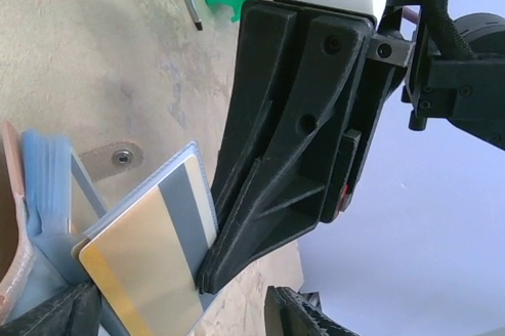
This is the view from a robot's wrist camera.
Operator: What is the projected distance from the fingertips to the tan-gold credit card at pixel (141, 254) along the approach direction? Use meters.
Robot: 0.013 meters
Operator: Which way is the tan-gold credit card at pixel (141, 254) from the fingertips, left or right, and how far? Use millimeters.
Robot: left 14 millimeters
